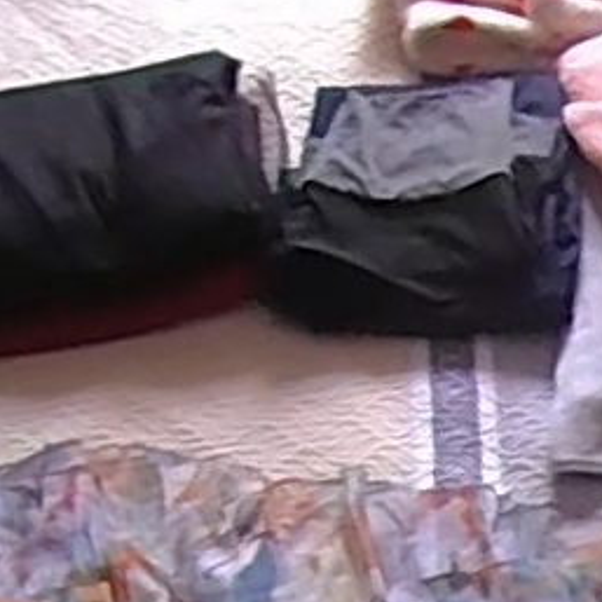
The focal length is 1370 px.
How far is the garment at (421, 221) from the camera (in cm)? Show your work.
Edges: (284, 205), (579, 205)
Actual size: about 25.6 cm
Apparent size = 579 - 284 = 295 px
Distance from the camera = focal length * actual size / apparent size = 1370 * 25.6 / 295 = 118.9 cm
